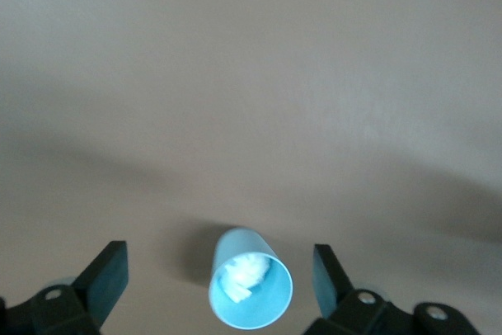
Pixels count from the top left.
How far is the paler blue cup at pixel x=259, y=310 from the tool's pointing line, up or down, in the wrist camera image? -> A correction of 13.3 cm down.
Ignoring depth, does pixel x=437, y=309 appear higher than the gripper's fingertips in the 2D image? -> No.
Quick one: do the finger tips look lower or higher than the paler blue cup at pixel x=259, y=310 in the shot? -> In the shot, the finger tips appear higher than the paler blue cup at pixel x=259, y=310.
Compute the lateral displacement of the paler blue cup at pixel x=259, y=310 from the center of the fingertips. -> 3.0 cm right, more or less.
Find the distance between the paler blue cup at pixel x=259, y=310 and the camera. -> It's roughly 33.7 cm from the lens.
